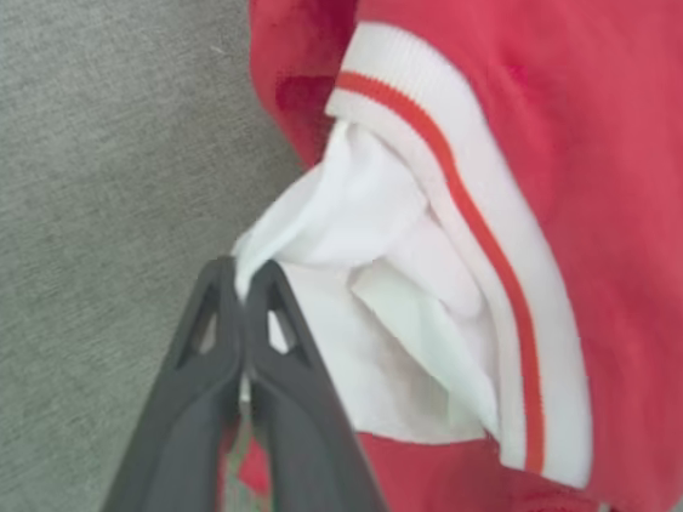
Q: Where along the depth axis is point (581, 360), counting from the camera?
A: 125 millimeters
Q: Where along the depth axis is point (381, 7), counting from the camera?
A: 109 millimeters
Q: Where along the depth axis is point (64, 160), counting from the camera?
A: 156 millimeters
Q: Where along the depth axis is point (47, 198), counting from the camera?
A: 154 millimeters
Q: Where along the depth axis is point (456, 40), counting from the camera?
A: 111 millimeters
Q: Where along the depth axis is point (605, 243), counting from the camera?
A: 124 millimeters
